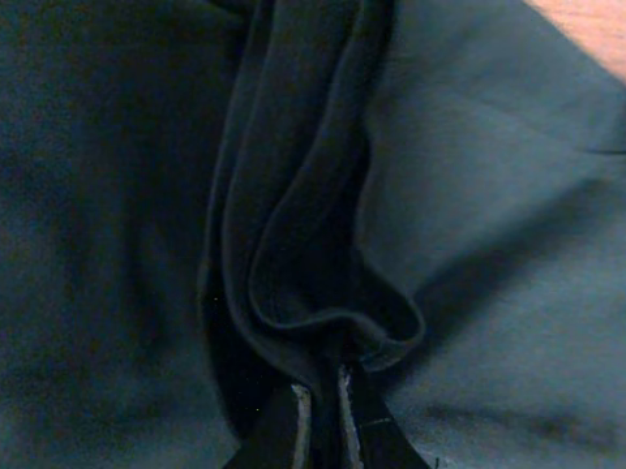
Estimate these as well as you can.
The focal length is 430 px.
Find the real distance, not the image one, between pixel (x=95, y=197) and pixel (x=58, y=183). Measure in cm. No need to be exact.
1 cm

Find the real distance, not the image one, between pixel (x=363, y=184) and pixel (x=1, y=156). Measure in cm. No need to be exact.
10 cm

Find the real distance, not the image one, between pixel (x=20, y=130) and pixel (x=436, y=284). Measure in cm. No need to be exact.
13 cm

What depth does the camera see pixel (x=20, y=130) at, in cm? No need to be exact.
11 cm

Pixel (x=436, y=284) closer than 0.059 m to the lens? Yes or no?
No

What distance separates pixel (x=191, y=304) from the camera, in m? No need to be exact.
0.12 m

